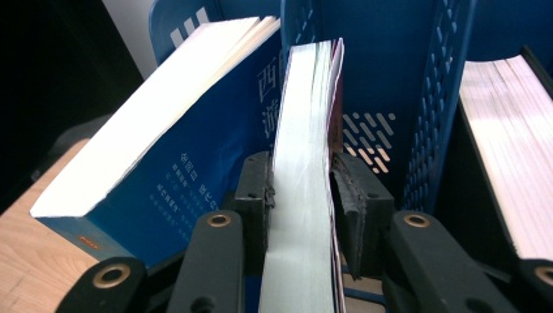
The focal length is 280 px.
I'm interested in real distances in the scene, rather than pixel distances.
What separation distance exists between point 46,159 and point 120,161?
1808 millimetres

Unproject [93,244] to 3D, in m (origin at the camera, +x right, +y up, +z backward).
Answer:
(-0.072, -0.035, -0.112)

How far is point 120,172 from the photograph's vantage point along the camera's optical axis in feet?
0.35

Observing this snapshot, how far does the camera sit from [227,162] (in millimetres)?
172

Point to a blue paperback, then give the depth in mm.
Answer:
(196, 162), 143 mm

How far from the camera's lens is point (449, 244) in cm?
6.1

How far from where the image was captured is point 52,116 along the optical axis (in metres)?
1.44

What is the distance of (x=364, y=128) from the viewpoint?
28.0 centimetres

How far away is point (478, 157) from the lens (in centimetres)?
12.0

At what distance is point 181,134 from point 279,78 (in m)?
0.10

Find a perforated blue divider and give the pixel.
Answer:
(431, 131)

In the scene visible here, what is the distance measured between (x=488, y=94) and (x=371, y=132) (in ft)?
0.44

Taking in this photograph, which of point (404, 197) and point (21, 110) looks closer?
point (404, 197)

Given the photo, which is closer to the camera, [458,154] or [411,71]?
[458,154]

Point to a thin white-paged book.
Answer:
[303,118]

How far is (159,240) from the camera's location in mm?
125

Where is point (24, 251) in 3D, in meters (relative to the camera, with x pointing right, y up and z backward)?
(-0.368, -0.139, -0.411)

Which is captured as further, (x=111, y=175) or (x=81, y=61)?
(x=81, y=61)

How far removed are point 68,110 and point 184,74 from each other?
5.570ft

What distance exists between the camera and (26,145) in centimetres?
138.9
